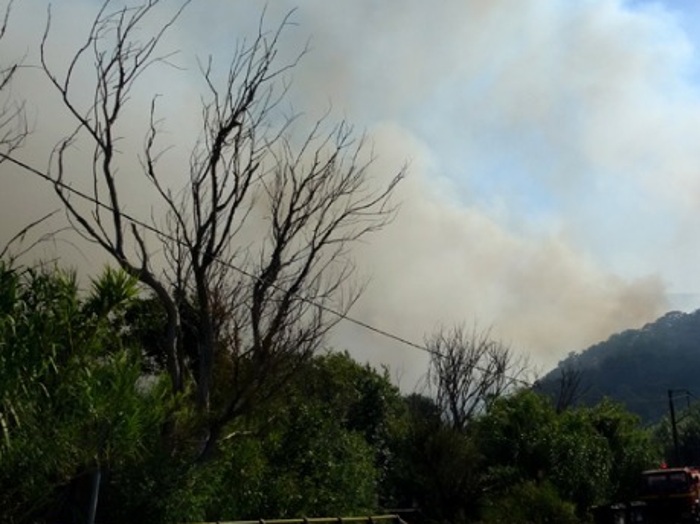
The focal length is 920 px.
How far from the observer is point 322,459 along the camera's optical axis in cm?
2068

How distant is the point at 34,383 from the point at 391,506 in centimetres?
2170

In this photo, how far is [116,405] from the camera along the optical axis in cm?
1255

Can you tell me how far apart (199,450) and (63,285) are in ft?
20.8

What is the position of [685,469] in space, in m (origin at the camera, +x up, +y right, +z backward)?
(-10.00, 16.09, -42.70)

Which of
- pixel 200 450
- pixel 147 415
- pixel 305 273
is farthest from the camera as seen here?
pixel 305 273

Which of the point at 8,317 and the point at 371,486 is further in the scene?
the point at 371,486

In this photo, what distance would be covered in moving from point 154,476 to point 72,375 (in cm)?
353

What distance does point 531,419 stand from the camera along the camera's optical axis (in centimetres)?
3880

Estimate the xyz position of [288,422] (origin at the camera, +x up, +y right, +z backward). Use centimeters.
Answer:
(-371, -139, -2123)

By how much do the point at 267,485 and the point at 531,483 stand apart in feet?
56.4

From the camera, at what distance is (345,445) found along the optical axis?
70.3 ft

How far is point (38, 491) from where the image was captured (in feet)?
40.7

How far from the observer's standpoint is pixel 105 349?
13.1 meters

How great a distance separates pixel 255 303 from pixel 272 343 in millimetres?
1008

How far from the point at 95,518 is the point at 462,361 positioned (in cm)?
3450

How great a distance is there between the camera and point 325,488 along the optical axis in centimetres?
2051

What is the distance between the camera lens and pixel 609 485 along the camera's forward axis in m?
42.0

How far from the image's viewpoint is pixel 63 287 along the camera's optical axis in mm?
12523

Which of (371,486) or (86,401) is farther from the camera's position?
(371,486)

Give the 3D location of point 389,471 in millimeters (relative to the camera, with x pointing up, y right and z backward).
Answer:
(-7289, 1381, -31704)

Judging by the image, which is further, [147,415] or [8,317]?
[147,415]

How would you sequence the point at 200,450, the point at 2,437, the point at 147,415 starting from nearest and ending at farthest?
1. the point at 2,437
2. the point at 147,415
3. the point at 200,450
